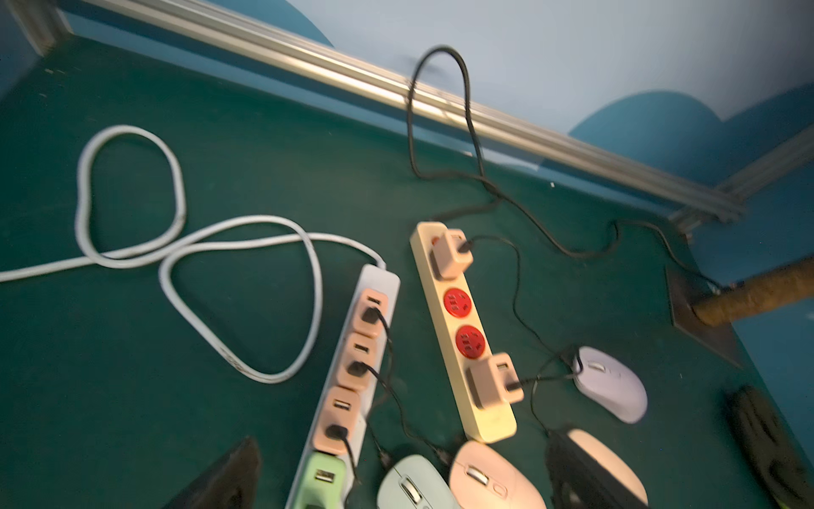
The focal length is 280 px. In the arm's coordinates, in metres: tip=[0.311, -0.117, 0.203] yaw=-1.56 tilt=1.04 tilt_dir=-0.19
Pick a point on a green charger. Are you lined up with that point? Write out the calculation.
Green charger: at (320, 481)
Spot straight below the gripper: (345, 447)
Gap right in the image ≈ -0.013 m
Gap up in the image ≈ -0.018 m
Image right, in the arm's axes = (cos(yaw), sin(yaw)) = (cos(-1.56), sin(-1.56)) = (0.011, -1.000)
Image up, in the arm's axes = (-sin(yaw), cos(yaw)) = (1.000, 0.011)
Move = gap right * image right + gap up * image up = -0.013 * (0.011, -1.000) + (-0.018) * (1.000, 0.011) = (-0.018, 0.013) m
Target = tip + move = (0.311, -0.117) + (-0.018, 0.013) = (0.293, -0.104) m
Distance to move = sqrt((-0.018)^2 + 0.013^2) = 0.022 m
Lined up (within 0.02 m)? 0.022 >= 0.02, so no
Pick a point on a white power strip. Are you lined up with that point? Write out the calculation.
White power strip: at (377, 280)
Spot straight below the gripper: (345, 447)
Gap right in the image ≈ 0.027 m
Gap up in the image ≈ 0.149 m
Image right, in the arm's axes = (cos(yaw), sin(yaw)) = (cos(-1.56), sin(-1.56)) = (0.011, -1.000)
Image up, in the arm's axes = (-sin(yaw), cos(yaw)) = (1.000, 0.011)
Move = gap right * image right + gap up * image up = 0.027 * (0.011, -1.000) + 0.149 * (1.000, 0.011) = (0.149, -0.025) m
Target = tip + move = (0.311, -0.117) + (0.149, -0.025) = (0.460, -0.142) m
Distance to move = sqrt(0.149^2 + (-0.025)^2) = 0.151 m
Lined up (within 0.02 m)? 0.151 >= 0.02, so no
